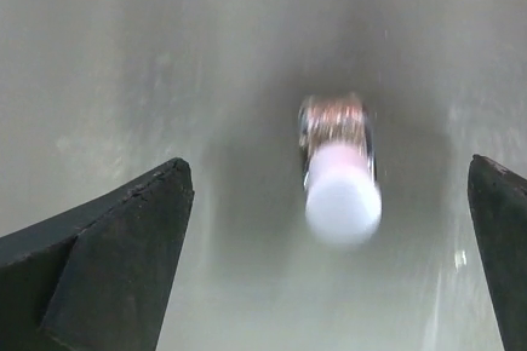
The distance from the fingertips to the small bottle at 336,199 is 0.034 m.
